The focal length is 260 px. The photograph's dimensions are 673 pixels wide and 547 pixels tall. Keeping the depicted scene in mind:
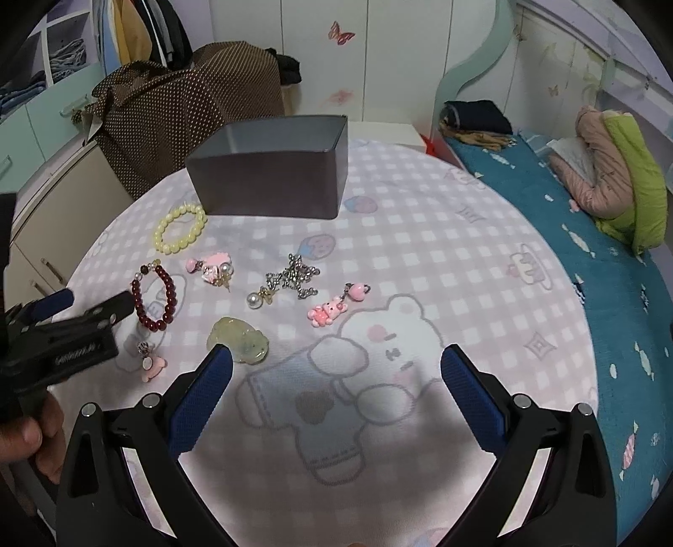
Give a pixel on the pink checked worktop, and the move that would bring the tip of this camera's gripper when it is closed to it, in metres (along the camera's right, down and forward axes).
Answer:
(421,236), offset (0.072, -0.069, 0.085)

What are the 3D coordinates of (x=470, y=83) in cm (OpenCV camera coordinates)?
(67.7, -96.6, 91.5)

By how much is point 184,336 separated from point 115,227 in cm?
23.2

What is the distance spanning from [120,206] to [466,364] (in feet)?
3.368

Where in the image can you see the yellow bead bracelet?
(181, 234)

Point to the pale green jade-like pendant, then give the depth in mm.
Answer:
(238, 343), 156 mm

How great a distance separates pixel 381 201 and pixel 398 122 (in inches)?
48.16

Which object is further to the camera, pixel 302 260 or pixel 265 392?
pixel 302 260

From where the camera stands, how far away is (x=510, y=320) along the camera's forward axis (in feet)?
0.525

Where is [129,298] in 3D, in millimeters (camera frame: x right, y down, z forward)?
(-152, 18, 146)

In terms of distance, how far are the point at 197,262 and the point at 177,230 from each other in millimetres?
71

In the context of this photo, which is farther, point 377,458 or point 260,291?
point 260,291

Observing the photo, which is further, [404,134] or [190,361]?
[404,134]

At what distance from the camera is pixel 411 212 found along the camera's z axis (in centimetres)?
23.4

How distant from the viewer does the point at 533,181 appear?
79.9 cm

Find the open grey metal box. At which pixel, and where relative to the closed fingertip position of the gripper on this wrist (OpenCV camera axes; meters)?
(274,177), offset (-0.052, -0.115, 0.068)

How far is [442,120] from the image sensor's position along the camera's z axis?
104.2cm

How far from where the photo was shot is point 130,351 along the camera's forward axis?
151mm

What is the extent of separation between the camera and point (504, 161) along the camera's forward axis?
0.875m

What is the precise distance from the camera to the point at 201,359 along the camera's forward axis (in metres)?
0.152

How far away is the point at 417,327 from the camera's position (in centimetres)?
16.4
